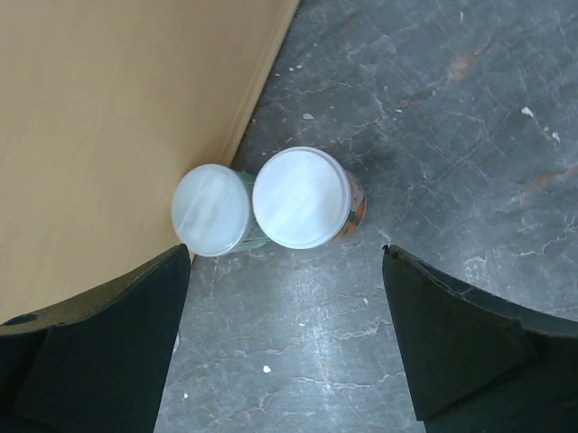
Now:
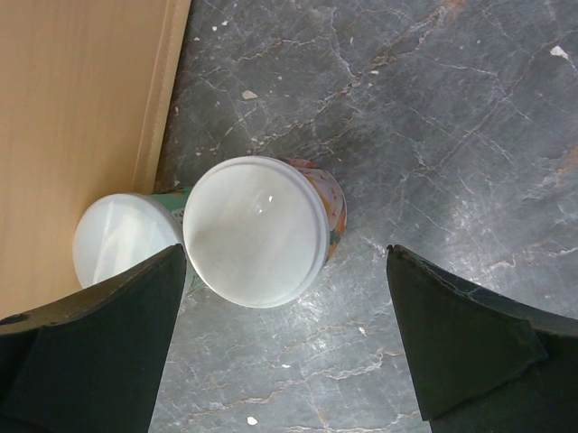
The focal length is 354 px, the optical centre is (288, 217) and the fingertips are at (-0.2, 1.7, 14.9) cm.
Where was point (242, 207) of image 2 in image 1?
[294, 180]
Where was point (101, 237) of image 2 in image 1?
[194, 192]
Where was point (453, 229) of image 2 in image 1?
[443, 228]
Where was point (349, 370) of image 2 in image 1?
[350, 332]
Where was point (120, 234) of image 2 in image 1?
[208, 191]
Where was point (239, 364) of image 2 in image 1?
[265, 320]
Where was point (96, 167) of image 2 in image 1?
[199, 146]
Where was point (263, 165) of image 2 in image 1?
[313, 153]
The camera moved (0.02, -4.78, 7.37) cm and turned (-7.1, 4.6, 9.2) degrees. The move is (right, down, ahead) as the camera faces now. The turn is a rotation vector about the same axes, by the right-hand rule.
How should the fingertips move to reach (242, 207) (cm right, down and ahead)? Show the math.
Match in image 1: (294, 180)
Lens distortion: small
Corrected for the turn = (294, 180) rotated by (7.1, -4.6, -9.2) degrees = (256, 137)
Disparity in y = 137 - 207 = -70 px
Pixels from centre = 137 - 217 = -80 px
Depth = (focal length * move down - pixels from centre * move ahead) / disparity = (354 * (-4.78) - (-80) * 7.37) / (-70) = (-1692.12 - (-589.6)) / (-70) = -1102.52 / (-70) = 15.8 cm
Right of the camera = (x - centre x) * depth / focal length = (242 - 288) * 15.8 / 354 = -2.1 cm
Down from the camera = (y - centre y) * depth / focal length = (207 - 217) * 15.8 / 354 = -0.4 cm
Offset = (right, down, depth) - fingertips = (-2.1, -0.4, 15.8) - (-0.2, 1.7, 14.9) = (-1.9, -2.1, 0.9) cm
Would the fingertips close on that exact spot? no
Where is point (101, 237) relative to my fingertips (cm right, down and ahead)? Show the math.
Match in image 1: (194, 192)
Lens distortion: small
Corrected for the turn = (194, 192) rotated by (7.1, -4.6, -9.2) degrees = (155, 165)
Disparity in y = 165 - 237 = -72 px
Pixels from centre = 165 - 217 = -52 px
Depth = (focal length * move down - pixels from centre * move ahead) / disparity = (354 * (-4.78) - (-52) * 7.37) / (-72) = (-1692.12 - (-383.24)) / (-72) = -1308.88 / (-72) = 18.2 cm
Right of the camera = (x - centre x) * depth / focal length = (101 - 288) * 18.2 / 354 = -9.6 cm
Down from the camera = (y - centre y) * depth / focal length = (237 - 217) * 18.2 / 354 = 1.0 cm
Offset = (right, down, depth) - fingertips = (-9.6, 1.0, 18.2) - (-0.2, 1.7, 14.9) = (-9.4, -0.7, 3.3) cm
Would the fingertips close on that exact spot? no
